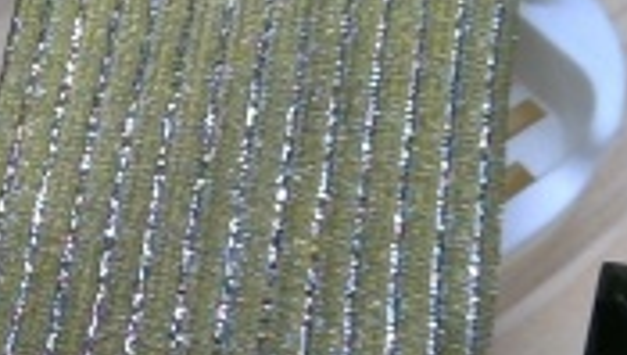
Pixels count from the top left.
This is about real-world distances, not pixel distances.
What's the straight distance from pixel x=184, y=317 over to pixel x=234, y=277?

approx. 1.0 centimetres

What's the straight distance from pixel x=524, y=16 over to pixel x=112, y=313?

approx. 9.1 centimetres

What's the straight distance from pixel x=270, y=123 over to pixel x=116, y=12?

approx. 3.3 centimetres

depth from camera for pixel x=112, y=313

approx. 11.5 centimetres

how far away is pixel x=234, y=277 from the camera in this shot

approx. 11.9 centimetres

